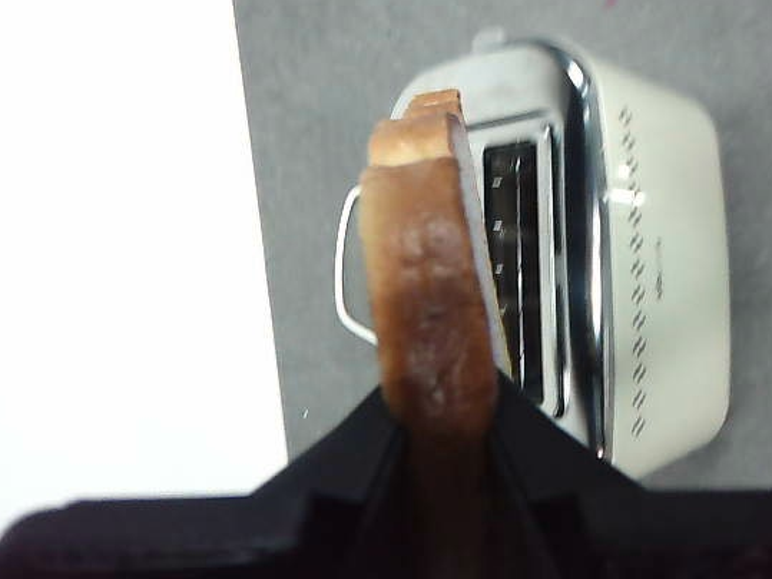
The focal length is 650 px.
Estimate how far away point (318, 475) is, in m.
0.083
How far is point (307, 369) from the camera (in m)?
0.766
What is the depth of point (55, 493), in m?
0.606
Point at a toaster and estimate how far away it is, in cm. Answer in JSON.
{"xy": [599, 174], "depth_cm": 31.5}
